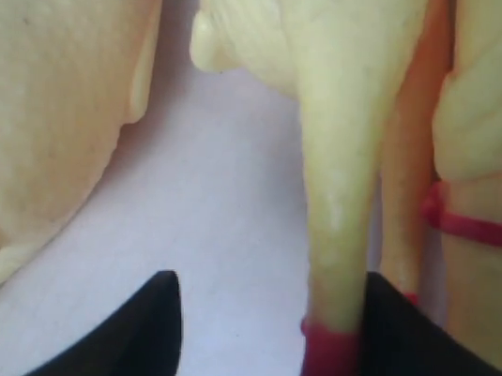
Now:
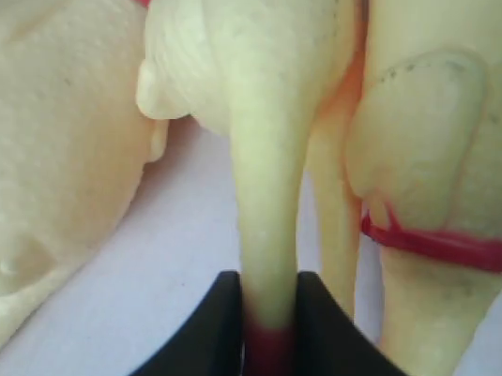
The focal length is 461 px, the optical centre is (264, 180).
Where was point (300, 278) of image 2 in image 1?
on the gripper
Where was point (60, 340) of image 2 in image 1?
[24, 325]
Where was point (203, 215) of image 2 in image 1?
[188, 188]
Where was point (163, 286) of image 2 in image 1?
[142, 267]
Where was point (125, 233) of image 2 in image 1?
[99, 206]
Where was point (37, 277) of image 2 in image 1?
out of view
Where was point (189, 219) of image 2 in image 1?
[172, 193]
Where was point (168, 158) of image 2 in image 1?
[150, 123]
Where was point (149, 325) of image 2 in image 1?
hidden
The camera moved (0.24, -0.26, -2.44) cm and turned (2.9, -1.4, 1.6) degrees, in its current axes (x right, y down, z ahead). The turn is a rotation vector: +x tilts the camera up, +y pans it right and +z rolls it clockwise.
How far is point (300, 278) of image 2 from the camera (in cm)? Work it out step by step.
In image 1: it moves with the camera, so can't triangulate
Depth ≈ 11.1 cm
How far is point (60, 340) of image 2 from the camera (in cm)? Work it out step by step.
In image 1: (24, 325)
Lens distortion: small
With the camera's turn undone = (24, 325) rotated by (-2.9, 1.4, -1.6) degrees = (39, 356)
Parallax in x = 39 - 60 = -21 px
Pixels from centre = 39 - 264 = -225 px
Depth = (focal length * move right - pixels from centre * move ahead) / parallax = (461 * 0.24 - (-225) * (-2.44)) / (-21) = (110.64 - 549) / (-21) = -438.36 / (-21) = 20.9 cm
